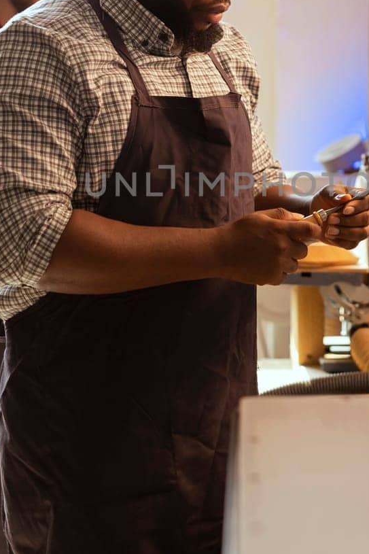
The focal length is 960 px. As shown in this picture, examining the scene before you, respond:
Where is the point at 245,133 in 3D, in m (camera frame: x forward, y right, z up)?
(1.46, 0.09, 0.22)

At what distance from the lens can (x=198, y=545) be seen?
1.31 m

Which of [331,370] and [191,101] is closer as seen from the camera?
[191,101]

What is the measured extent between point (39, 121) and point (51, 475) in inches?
18.4

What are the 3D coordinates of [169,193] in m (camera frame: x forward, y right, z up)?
(1.29, -0.02, 0.11)

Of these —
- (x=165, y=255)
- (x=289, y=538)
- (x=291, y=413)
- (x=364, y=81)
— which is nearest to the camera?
(x=289, y=538)

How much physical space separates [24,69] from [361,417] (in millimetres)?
611

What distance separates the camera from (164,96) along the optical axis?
4.29 feet

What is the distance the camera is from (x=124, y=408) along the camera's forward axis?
1285 mm

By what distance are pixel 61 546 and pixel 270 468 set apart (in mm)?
564

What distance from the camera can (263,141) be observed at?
1663 mm

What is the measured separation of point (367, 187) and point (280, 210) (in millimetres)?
661

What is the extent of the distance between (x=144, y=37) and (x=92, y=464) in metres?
0.58

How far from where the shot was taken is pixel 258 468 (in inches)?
32.9

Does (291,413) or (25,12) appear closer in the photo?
(291,413)

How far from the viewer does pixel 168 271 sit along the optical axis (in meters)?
1.21

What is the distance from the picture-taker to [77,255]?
1.18 meters

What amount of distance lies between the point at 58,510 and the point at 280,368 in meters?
0.94

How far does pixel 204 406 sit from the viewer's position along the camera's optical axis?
1.33 m

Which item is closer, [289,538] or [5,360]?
[289,538]

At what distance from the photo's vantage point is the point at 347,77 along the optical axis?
9.10 feet

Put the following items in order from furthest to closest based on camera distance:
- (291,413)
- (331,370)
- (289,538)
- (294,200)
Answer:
(331,370) → (294,200) → (291,413) → (289,538)

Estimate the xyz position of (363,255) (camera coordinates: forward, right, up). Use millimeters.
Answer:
(1902, 355, 41)
